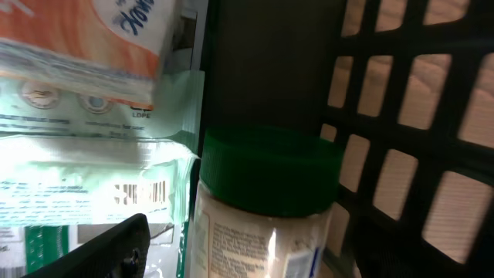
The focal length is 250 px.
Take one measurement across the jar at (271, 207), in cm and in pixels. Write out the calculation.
Physical size: about 5.7 cm
Edge pixels: (197, 198), (328, 215)
Size in the image = sqrt((328 - 197)^2 + (215 - 198)^2) = 132 px
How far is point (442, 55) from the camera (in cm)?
8.4
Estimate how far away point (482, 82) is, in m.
0.074
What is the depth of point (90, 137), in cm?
10.6
